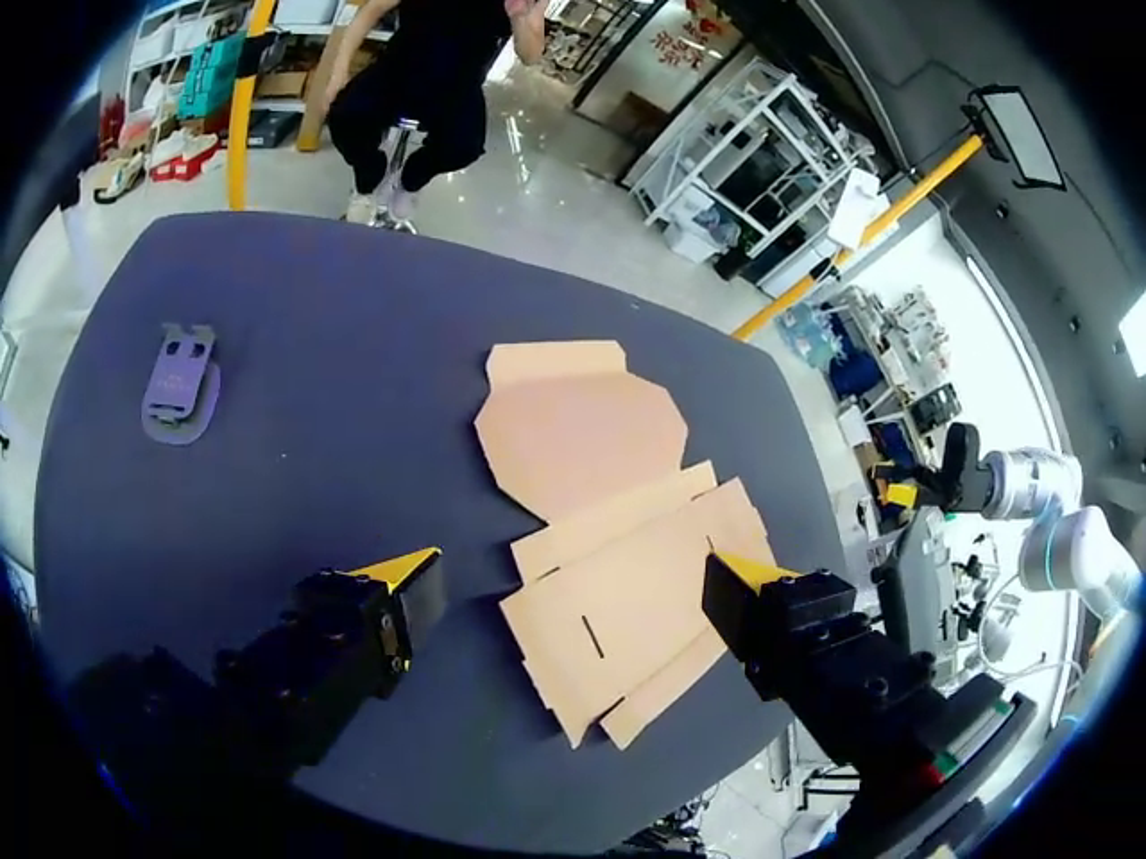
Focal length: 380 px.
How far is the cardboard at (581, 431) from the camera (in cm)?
40.5
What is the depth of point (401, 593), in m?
0.08
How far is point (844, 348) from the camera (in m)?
3.62
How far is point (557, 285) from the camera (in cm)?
47.7
